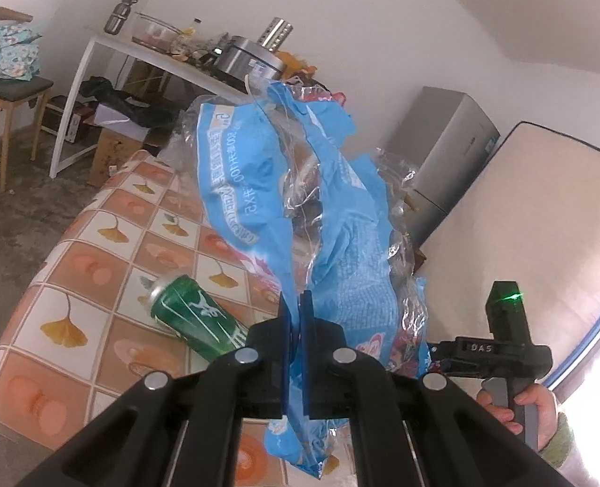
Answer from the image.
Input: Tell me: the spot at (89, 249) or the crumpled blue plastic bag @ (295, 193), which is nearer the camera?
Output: The crumpled blue plastic bag @ (295, 193)
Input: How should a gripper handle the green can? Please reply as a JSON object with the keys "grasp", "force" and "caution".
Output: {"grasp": "Close the jaws around the sides of the cylindrical body.", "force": "Apply gentle, even pressure to avoid denting it.", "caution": "It is lying on its side, so it may roll, and any remaining contents may spill."}
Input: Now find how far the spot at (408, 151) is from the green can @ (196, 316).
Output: About 229.8 cm
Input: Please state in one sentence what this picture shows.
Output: A dark gripper holds crumpled blue and clear plastic packaging above a table with a patterned covering, on which a green can lies, while a hand is visible at the right and a cluttered white table stands in the background.
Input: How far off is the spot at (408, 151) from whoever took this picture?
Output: About 218.7 cm
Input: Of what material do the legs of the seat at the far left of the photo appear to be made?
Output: Light-coloured wood.
